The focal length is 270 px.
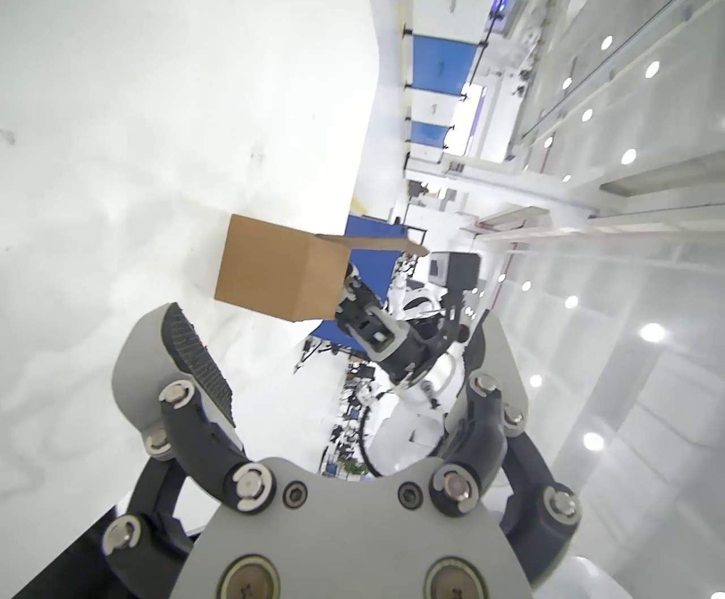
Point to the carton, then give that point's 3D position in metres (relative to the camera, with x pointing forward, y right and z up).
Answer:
(271, 277), at (0.237, -0.072, 0.026)

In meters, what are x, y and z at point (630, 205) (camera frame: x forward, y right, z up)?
(4.865, 5.378, 1.982)

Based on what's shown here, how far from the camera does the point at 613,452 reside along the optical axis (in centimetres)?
412.5

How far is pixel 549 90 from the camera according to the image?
5.377 m

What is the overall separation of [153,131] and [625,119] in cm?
710.0

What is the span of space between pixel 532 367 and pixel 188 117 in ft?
25.120

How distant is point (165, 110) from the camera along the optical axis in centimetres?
14.9

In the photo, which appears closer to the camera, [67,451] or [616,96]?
[67,451]

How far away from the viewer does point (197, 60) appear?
157 millimetres

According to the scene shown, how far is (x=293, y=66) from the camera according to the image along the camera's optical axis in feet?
0.849

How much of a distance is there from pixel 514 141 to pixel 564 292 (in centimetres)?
366.1

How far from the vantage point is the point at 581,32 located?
4.625m

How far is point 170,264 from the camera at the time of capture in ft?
0.617

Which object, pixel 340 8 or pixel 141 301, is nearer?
pixel 141 301

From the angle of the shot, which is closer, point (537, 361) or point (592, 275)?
point (592, 275)

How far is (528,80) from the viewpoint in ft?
18.109

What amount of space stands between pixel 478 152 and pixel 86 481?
7.963 meters

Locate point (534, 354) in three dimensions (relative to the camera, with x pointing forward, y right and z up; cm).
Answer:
(630.1, 431.3, -112.9)
